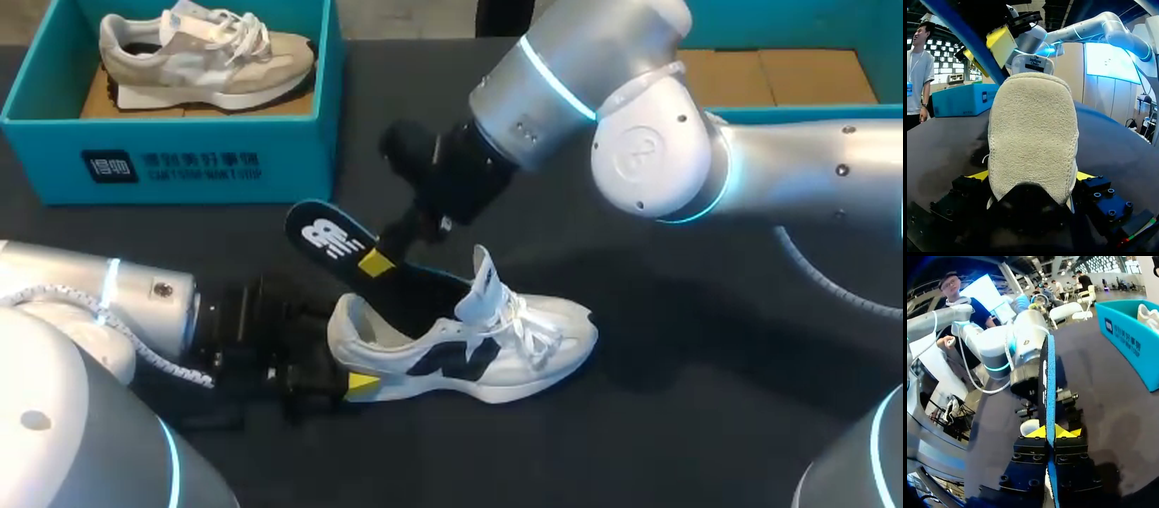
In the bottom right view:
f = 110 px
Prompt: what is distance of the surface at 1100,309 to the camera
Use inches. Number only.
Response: 11.4

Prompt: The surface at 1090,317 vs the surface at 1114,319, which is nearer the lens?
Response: surface at 1114,319

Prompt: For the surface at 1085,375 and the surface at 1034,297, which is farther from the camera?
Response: surface at 1034,297

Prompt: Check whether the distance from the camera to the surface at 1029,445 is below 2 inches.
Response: no

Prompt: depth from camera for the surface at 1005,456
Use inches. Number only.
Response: 9.8

